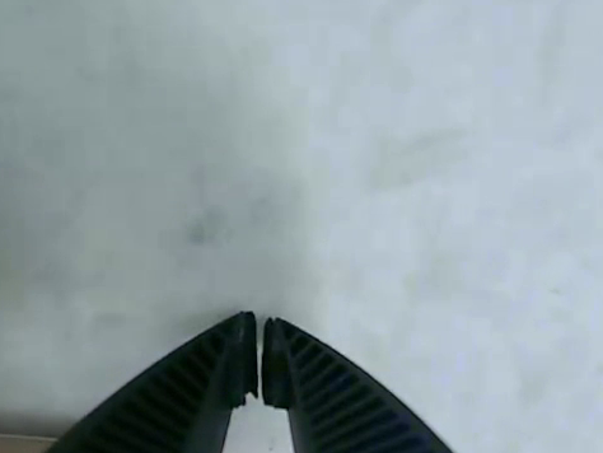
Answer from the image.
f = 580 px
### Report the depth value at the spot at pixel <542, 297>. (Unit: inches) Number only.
5.2

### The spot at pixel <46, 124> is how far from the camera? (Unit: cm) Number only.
12.1

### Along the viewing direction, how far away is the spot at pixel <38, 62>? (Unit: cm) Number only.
11.6

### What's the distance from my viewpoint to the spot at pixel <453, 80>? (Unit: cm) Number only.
11.7

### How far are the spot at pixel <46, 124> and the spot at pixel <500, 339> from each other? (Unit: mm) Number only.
111

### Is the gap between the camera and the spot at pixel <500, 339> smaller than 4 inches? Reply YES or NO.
NO

